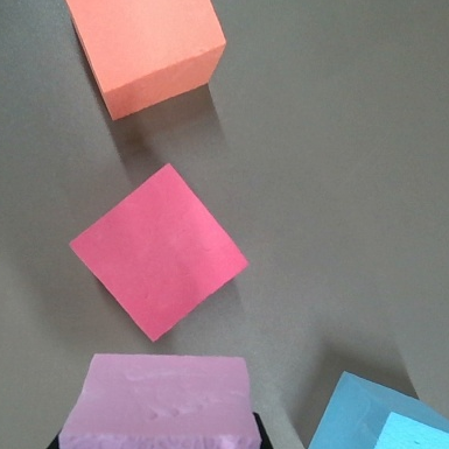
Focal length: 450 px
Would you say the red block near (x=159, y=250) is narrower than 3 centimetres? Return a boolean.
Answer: False
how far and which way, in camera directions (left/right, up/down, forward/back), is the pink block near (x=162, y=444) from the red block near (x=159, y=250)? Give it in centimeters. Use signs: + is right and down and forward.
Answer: (0.8, 5.8, -8.7)
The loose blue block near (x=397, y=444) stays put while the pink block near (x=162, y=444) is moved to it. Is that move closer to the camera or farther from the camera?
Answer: farther
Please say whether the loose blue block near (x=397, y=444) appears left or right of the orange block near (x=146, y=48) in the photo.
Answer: right
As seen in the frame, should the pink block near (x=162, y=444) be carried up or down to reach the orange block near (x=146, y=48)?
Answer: up
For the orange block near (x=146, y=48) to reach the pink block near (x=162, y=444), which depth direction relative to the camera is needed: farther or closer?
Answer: closer
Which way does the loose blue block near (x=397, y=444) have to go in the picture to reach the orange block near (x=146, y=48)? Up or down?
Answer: up
